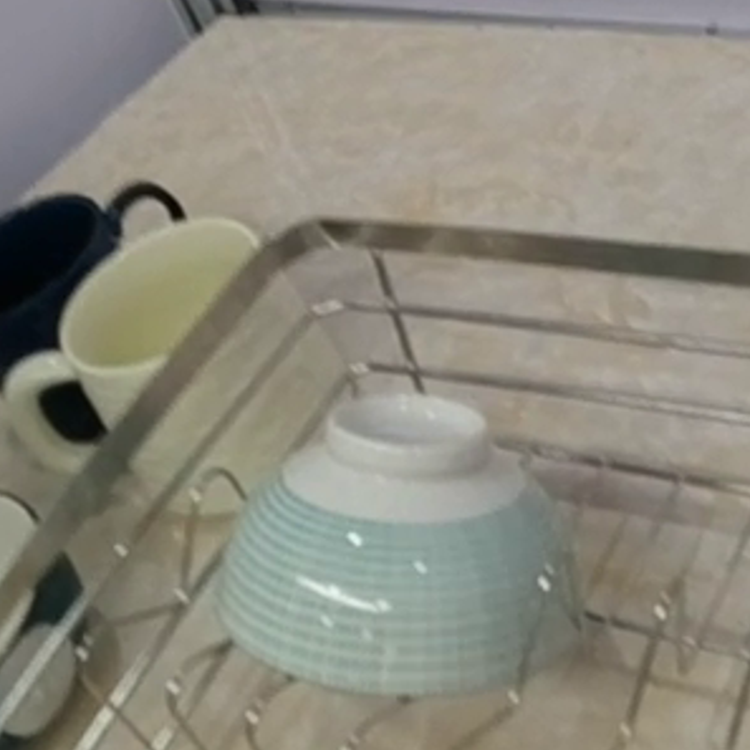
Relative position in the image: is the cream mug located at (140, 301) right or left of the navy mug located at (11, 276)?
right
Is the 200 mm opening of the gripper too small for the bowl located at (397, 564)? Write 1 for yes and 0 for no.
0
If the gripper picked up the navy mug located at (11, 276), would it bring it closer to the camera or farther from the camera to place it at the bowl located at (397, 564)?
closer
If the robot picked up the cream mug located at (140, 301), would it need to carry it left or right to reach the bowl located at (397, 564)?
right
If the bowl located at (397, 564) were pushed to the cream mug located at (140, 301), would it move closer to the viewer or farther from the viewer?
farther
